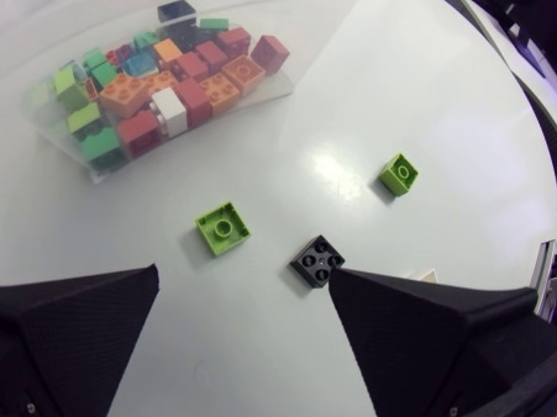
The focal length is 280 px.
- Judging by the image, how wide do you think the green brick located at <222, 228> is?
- 3.3 cm
